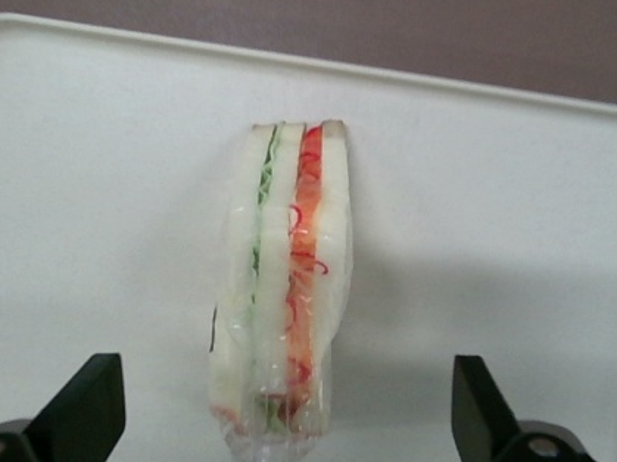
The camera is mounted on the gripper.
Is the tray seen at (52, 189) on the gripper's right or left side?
left

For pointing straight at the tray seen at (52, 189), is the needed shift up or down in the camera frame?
up

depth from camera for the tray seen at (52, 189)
0.284 m

